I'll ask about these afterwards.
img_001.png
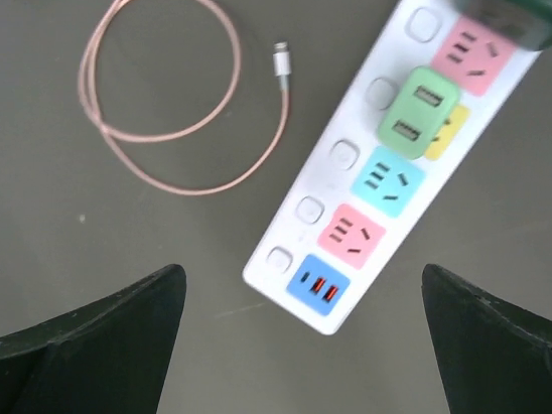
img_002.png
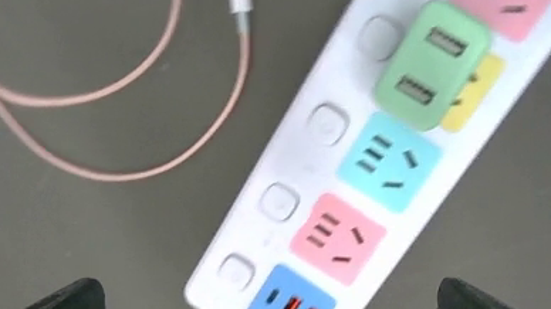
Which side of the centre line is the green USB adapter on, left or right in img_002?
Right.
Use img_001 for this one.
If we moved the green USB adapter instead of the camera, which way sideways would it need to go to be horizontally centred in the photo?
Left.
